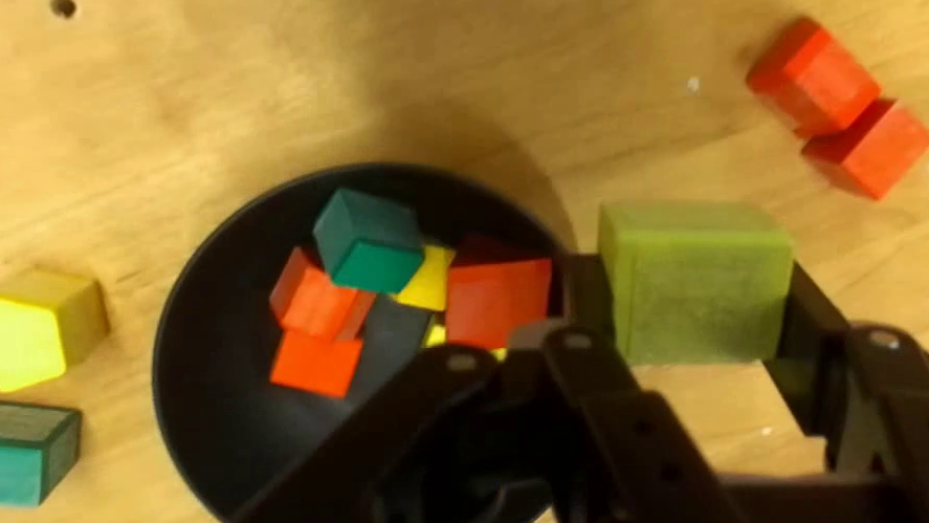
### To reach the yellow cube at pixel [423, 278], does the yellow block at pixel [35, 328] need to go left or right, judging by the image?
right

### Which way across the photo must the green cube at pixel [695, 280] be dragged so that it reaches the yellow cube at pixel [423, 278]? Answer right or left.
left

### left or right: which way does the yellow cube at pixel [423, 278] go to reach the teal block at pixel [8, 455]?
left

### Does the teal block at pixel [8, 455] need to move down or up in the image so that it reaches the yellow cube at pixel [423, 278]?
up

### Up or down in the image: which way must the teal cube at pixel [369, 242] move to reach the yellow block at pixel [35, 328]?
down

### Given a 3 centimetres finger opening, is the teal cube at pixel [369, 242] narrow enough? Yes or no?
no

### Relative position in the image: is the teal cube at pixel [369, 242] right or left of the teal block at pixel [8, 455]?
right

